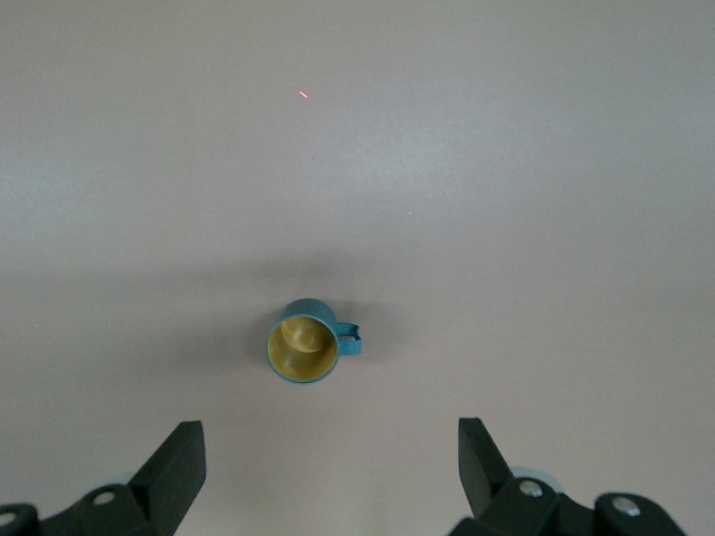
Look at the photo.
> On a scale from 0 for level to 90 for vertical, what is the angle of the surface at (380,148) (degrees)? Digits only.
0
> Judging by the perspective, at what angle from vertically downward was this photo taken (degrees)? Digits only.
9
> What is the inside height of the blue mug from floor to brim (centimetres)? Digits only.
8
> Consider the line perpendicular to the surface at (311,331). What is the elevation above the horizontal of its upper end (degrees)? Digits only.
84
